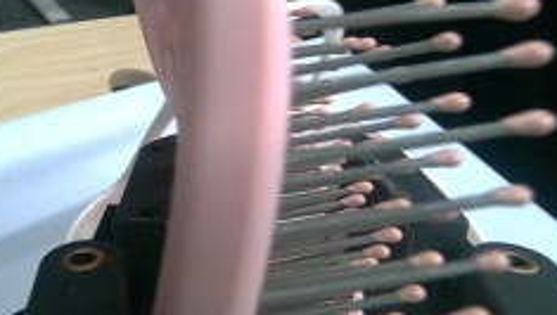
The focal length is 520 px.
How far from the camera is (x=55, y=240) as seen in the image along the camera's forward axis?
0.230m

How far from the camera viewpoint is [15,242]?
0.218 m

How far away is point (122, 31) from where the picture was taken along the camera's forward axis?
40.2 cm

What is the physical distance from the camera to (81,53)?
0.358 m

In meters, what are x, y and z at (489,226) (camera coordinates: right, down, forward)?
(0.165, 0.054, 0.430)

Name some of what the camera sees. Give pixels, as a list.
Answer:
- pink hairbrush (216, 145)

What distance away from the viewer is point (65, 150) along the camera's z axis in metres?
0.270

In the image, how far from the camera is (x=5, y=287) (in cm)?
20.3

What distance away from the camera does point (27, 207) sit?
23.4 cm

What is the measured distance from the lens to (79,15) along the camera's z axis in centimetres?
150.3
